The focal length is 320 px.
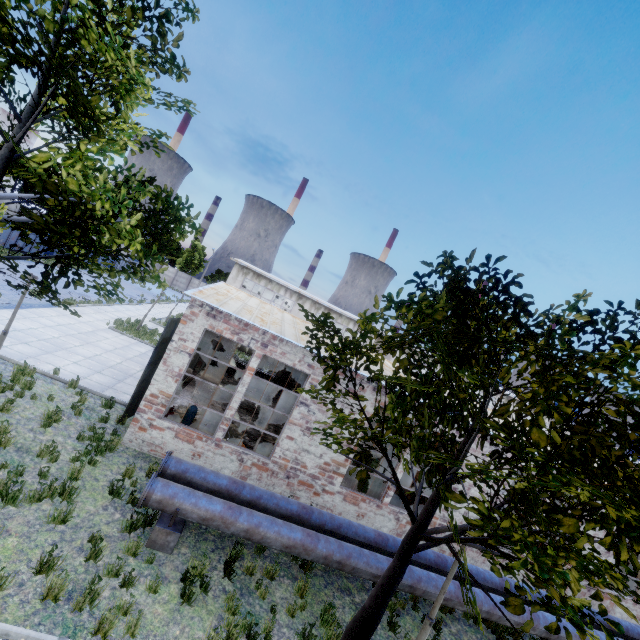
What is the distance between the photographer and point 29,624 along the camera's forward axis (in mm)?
4770

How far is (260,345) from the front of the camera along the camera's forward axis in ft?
33.7

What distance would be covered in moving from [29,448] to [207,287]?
268 inches

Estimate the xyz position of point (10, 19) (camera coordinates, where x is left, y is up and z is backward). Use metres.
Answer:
(4.34, 4.21, -4.49)

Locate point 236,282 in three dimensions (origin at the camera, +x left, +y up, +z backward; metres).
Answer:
(8.24, 3.70, -31.58)

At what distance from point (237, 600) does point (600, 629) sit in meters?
12.2

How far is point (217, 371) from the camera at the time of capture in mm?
21109

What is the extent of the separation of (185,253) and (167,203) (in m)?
61.6

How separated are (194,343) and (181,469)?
11.9 feet

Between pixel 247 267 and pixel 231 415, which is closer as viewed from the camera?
pixel 231 415

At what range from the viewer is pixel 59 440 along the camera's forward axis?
872cm

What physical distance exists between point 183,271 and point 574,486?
220ft

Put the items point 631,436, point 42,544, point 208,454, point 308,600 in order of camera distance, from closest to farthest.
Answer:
point 631,436 → point 42,544 → point 308,600 → point 208,454

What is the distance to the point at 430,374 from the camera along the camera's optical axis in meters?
5.50

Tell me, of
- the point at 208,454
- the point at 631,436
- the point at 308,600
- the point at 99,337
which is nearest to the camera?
the point at 631,436

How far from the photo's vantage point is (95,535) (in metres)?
6.38

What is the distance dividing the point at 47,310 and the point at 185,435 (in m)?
14.4

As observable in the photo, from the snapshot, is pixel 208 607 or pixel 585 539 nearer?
pixel 585 539

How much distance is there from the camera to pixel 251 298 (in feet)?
48.9

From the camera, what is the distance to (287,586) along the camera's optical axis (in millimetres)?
7547

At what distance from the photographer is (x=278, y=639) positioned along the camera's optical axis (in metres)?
6.25

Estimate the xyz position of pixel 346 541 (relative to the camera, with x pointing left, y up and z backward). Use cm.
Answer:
(-72, -601, -868)

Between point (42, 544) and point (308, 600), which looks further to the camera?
point (308, 600)
